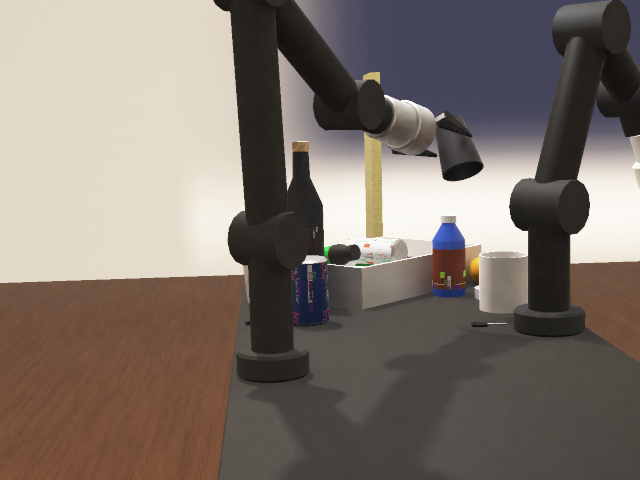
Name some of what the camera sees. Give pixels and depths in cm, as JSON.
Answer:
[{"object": "bottle", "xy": [448, 259], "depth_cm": 188.1}]

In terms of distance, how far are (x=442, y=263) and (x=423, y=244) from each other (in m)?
0.273

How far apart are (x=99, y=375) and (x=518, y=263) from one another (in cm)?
259.0

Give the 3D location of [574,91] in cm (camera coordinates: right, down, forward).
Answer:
(39.6, -23.1, 155.7)

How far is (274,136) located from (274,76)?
7.7 cm

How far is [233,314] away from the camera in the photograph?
510.6cm

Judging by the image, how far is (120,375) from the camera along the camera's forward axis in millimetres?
3945

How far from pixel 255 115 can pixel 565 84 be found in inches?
21.79

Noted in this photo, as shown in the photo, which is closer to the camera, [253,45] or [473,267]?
[253,45]

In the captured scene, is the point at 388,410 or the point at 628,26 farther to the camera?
the point at 628,26

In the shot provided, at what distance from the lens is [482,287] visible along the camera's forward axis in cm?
174.8

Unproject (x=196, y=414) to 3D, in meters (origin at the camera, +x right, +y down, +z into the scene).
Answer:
(-0.419, 0.593, 3.400)

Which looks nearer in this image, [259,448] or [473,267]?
[259,448]

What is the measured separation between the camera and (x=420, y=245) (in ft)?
7.094

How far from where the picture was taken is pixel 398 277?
1.866 metres

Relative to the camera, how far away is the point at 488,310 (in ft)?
5.706

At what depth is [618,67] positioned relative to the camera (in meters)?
1.647

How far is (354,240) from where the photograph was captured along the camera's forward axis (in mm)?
2075
